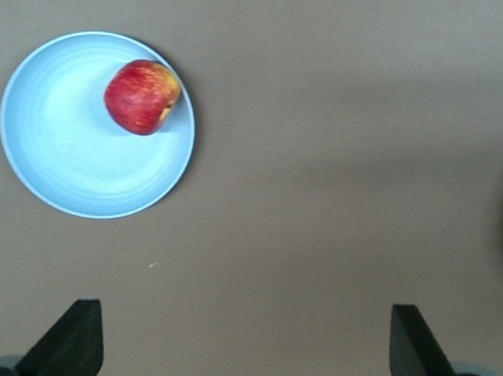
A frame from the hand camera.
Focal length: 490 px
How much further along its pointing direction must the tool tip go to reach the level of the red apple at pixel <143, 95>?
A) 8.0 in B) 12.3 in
B

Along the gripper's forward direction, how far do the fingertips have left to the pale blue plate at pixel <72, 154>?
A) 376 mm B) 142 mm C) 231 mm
A

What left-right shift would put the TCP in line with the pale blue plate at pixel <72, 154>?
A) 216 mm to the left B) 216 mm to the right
A

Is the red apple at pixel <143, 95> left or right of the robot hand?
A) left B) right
A

